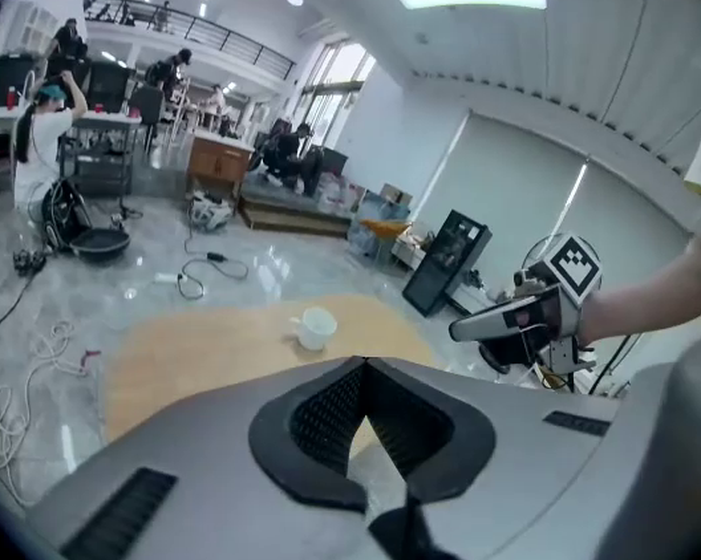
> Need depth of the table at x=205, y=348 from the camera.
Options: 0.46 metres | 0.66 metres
0.46 metres
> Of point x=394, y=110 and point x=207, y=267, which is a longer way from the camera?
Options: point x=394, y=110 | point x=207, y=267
point x=394, y=110
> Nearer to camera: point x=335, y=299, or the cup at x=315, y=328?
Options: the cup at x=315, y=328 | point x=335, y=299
the cup at x=315, y=328
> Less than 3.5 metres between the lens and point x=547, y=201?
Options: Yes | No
Yes
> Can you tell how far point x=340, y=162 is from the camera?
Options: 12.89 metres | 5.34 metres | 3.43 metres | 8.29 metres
3.43 metres
